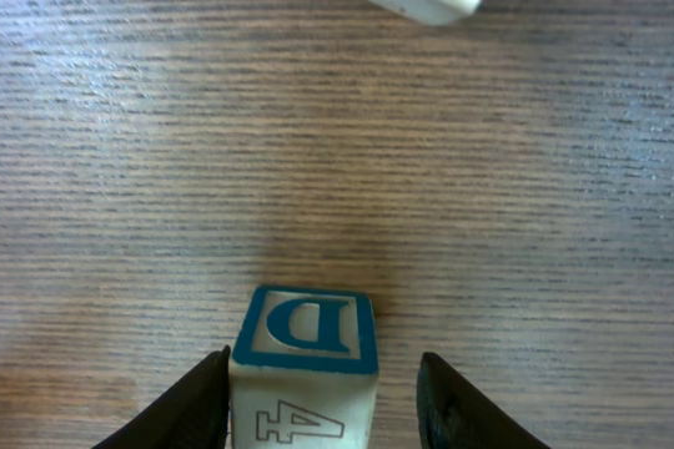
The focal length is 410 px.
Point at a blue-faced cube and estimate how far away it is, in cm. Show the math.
Position in the image: (305, 357)
Opposite edges: (230, 367), (377, 367)
Apparent size = 377 - 230 = 147 px
True size ~ 2.9 cm
Depth = focal length * true size / apparent size = 410 * 2.9 / 147 = 8.1 cm
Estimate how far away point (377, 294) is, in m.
0.10
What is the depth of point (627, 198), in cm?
9.3
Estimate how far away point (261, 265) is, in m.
0.10
